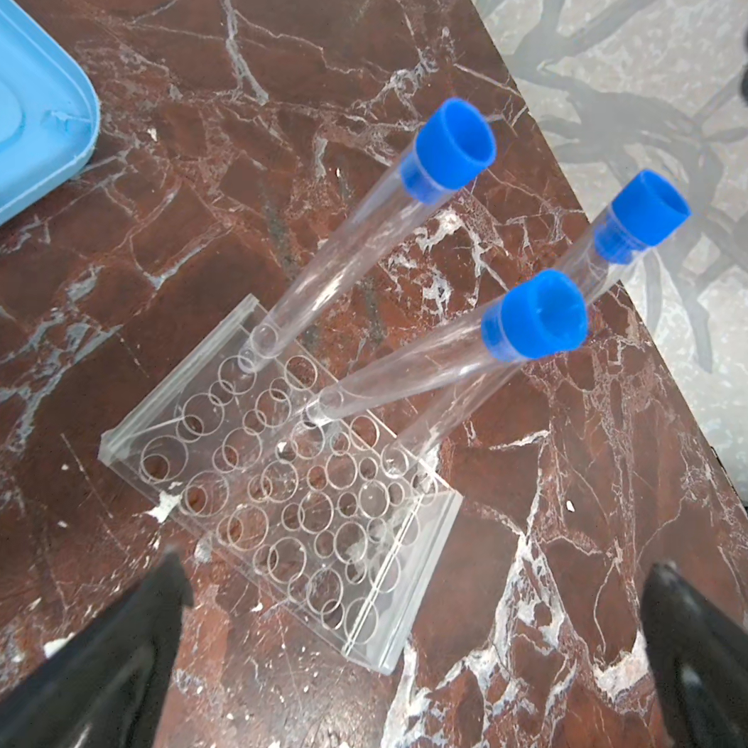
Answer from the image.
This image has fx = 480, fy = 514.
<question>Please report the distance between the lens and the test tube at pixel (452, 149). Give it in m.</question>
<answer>0.101 m.</answer>
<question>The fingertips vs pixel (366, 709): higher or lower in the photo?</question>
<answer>Higher.</answer>
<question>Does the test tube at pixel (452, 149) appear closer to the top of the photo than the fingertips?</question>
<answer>Yes.</answer>
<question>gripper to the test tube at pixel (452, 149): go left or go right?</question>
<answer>Right.</answer>
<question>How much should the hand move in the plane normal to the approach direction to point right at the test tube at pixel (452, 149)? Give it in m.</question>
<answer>0.010 m right / 0.073 m up.</answer>
